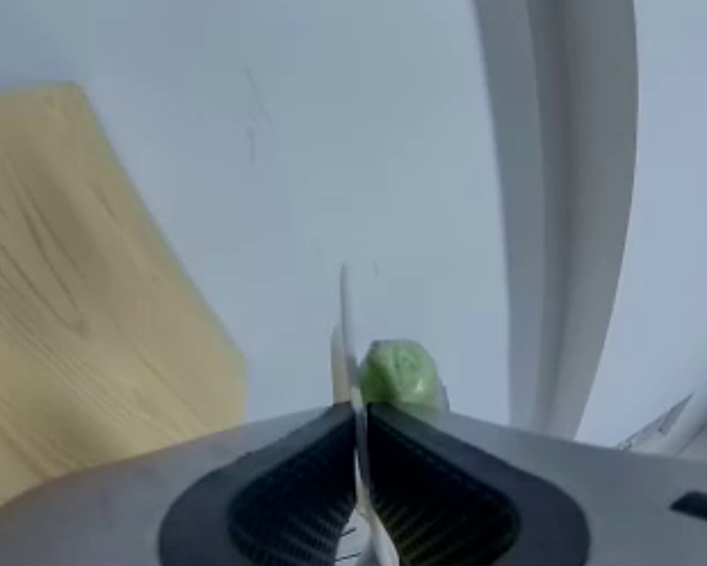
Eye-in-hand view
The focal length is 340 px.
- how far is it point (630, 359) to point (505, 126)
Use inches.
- 32.7 inches
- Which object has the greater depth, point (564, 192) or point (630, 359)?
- point (630, 359)
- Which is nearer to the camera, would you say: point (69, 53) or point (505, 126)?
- point (69, 53)
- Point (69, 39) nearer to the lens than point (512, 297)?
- yes
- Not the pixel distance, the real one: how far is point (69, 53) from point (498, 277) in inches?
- 34.9 inches
